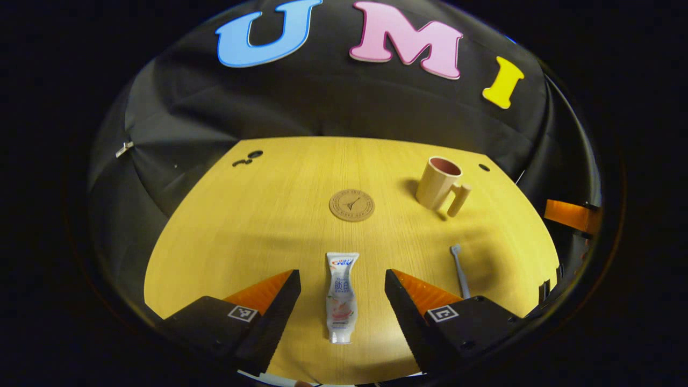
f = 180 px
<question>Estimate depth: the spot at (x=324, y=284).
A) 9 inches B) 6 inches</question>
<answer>A</answer>
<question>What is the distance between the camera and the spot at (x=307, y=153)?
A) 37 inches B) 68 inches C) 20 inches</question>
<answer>C</answer>
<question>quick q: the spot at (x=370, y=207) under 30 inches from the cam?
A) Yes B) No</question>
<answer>A</answer>
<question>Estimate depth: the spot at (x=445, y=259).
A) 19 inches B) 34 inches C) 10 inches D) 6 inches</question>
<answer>C</answer>
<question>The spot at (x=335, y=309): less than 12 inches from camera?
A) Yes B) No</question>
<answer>A</answer>
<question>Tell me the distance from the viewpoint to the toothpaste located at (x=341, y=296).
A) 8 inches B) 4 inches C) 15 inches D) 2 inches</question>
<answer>A</answer>
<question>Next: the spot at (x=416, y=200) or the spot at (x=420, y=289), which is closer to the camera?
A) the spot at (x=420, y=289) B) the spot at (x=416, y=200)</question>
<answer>A</answer>
